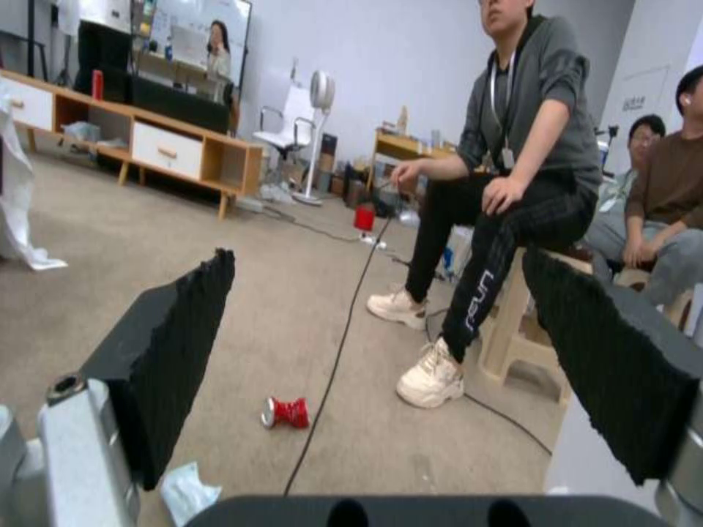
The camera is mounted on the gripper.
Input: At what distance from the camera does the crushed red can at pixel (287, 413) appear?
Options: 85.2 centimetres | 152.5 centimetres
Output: 85.2 centimetres
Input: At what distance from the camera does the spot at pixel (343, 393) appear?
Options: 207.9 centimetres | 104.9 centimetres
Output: 104.9 centimetres
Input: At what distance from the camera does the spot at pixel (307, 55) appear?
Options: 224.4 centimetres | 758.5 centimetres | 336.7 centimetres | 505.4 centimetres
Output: 505.4 centimetres
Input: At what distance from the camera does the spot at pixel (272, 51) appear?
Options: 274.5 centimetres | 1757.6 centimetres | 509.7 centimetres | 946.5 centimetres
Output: 509.7 centimetres
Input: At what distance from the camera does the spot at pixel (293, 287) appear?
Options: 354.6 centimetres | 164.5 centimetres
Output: 164.5 centimetres
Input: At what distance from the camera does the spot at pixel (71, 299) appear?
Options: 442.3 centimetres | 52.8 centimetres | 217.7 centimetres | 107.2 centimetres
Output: 107.2 centimetres
